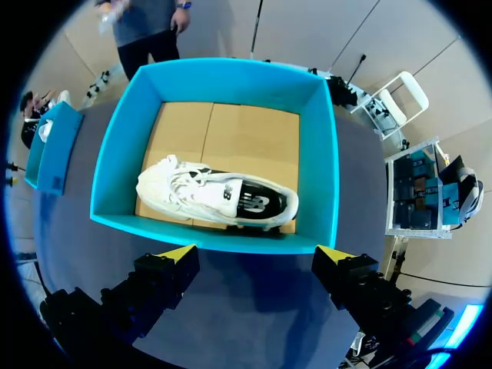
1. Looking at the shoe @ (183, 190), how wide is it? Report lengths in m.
Roughly 0.070 metres
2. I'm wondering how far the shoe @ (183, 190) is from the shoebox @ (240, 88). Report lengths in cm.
Roughly 23.4 centimetres
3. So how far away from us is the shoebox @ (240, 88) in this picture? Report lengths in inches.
Roughly 11.5 inches
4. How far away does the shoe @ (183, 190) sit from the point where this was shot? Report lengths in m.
Roughly 0.225 metres
